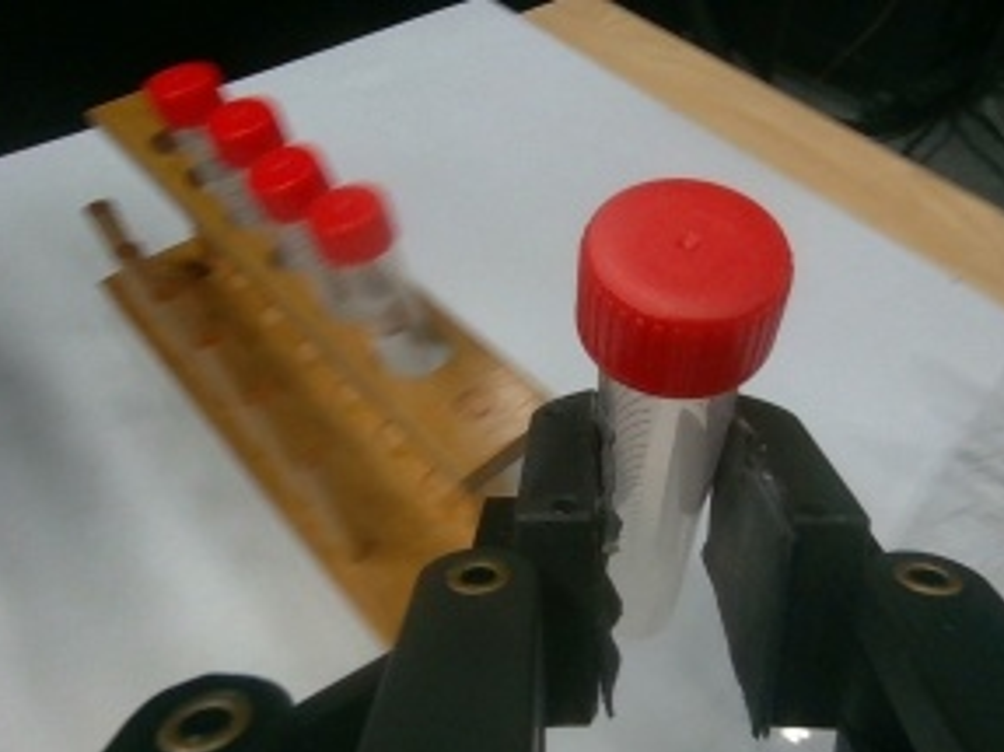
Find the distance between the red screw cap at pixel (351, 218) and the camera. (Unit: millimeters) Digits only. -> 183
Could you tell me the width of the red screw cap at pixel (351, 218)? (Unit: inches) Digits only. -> 0.7
